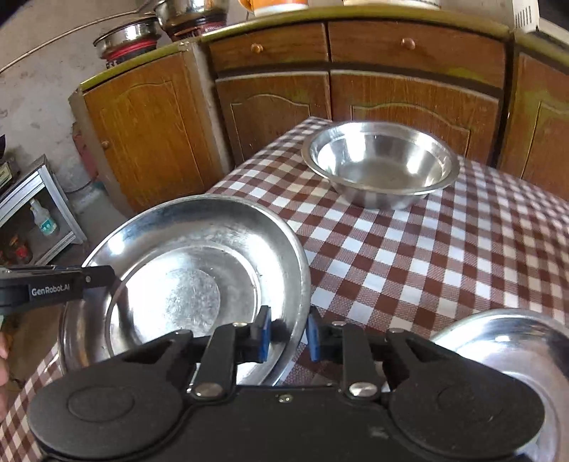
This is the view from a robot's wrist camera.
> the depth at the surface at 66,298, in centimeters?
The surface at 66,298 sits about 14.5 centimeters away.
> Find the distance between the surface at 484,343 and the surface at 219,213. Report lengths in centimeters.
Roughly 21.8 centimeters in a straight line.
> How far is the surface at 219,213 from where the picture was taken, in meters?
Roughly 0.206 meters from the viewpoint.
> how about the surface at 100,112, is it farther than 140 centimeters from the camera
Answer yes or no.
No
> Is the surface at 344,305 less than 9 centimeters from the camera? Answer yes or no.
No
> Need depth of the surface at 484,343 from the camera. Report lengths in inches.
The camera is 5.0 inches from the surface at 484,343.
